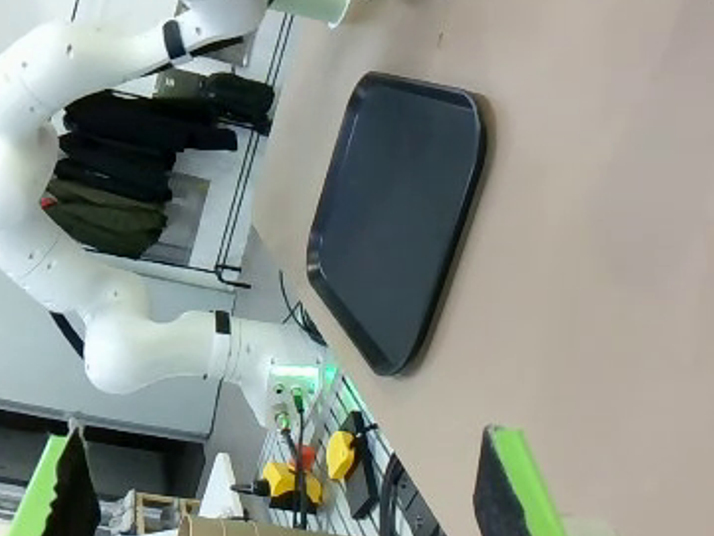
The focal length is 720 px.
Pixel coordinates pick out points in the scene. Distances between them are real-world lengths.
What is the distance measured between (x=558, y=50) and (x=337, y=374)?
2.348ft

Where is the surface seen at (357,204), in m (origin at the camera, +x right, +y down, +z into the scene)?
(0.001, -0.071, 0.804)

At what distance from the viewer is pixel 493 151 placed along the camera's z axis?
1.860 ft

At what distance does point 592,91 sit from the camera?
458 mm

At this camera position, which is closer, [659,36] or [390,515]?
[659,36]

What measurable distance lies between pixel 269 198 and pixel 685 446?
918 millimetres

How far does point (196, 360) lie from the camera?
1.103 m

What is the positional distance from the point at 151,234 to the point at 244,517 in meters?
3.281

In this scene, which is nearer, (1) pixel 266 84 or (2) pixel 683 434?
(2) pixel 683 434

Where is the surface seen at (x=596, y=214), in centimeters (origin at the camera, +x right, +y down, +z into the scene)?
(15.3, -3.3, 44.0)

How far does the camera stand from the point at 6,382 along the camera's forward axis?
4327 mm

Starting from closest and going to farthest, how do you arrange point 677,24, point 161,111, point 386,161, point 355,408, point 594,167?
1. point 677,24
2. point 594,167
3. point 386,161
4. point 355,408
5. point 161,111

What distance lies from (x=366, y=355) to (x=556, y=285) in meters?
0.258

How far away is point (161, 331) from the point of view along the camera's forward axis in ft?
3.552

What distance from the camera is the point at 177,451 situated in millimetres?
5071

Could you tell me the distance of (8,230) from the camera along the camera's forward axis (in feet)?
3.004

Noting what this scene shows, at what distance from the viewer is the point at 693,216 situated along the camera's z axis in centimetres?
36.3

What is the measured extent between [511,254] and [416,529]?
0.440 metres

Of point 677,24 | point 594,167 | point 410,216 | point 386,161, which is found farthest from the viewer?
point 386,161

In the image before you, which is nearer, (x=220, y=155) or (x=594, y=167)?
(x=594, y=167)

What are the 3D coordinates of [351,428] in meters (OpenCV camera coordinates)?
(-0.006, 0.231, 1.021)

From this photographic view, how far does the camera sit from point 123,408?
182.86 inches

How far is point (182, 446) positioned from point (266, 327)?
4.247 meters
